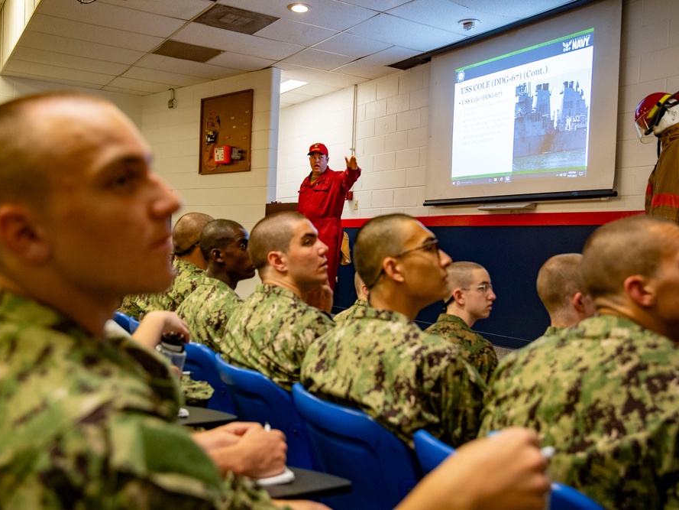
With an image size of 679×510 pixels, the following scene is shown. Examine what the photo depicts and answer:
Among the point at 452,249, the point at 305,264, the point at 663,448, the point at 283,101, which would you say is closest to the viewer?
the point at 663,448

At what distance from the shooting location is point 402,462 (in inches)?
55.7

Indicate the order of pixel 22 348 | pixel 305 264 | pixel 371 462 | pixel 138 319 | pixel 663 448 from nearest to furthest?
pixel 22 348 < pixel 663 448 < pixel 371 462 < pixel 305 264 < pixel 138 319

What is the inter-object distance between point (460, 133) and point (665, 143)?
2121 mm

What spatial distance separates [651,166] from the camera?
4.42m

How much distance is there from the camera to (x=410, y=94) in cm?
634

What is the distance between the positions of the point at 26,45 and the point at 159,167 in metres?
2.17

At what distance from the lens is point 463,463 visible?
621mm

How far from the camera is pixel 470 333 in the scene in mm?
2744

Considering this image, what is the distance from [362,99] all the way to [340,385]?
225 inches

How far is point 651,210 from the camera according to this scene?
12.5 feet

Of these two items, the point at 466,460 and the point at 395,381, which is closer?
the point at 466,460

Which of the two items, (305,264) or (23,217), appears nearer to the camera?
(23,217)

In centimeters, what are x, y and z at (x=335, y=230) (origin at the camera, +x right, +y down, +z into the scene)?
(-4, -24, 607)

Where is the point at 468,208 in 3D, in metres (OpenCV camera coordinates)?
(1.18, -0.43, 5.72)

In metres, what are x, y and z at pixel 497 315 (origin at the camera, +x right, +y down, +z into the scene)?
(1.38, 0.53, 5.44)

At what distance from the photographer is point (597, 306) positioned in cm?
148

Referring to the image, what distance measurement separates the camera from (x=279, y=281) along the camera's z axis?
2.60 metres

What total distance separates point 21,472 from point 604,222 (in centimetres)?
466

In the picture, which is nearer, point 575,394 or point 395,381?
point 575,394

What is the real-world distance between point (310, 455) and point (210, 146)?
5.76m

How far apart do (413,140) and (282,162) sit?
2.59 m

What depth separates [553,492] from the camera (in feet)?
3.30
